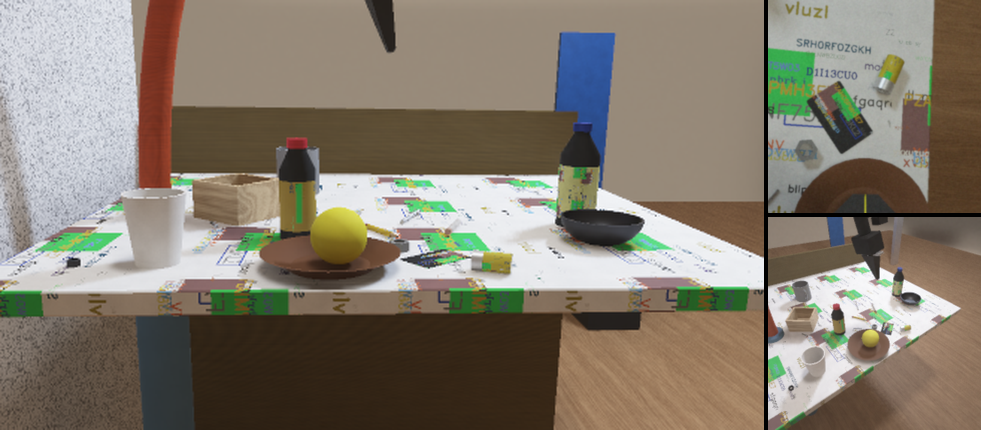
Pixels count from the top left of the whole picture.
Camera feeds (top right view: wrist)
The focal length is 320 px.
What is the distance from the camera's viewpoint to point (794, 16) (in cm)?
43.9

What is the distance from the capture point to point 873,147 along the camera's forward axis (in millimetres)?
443

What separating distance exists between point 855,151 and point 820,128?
5.6cm

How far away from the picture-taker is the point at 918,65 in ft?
1.54

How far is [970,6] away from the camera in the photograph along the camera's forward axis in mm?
1395

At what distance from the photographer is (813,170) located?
0.42 metres

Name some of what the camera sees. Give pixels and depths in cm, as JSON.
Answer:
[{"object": "plate", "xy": [860, 182], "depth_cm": 42.7}, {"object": "nut", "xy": [811, 155], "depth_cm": 41.1}, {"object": "battery", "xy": [889, 74], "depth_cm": 43.1}, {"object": "card", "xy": [840, 116], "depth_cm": 43.7}]

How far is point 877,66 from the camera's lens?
0.46 meters

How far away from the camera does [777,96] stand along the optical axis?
423 mm

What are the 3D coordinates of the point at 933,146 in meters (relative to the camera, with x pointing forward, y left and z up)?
(1.293, -0.232, -0.158)

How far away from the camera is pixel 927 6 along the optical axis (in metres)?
0.48

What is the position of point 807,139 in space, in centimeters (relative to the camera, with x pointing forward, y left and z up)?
(42.5, 8.8, -4.3)
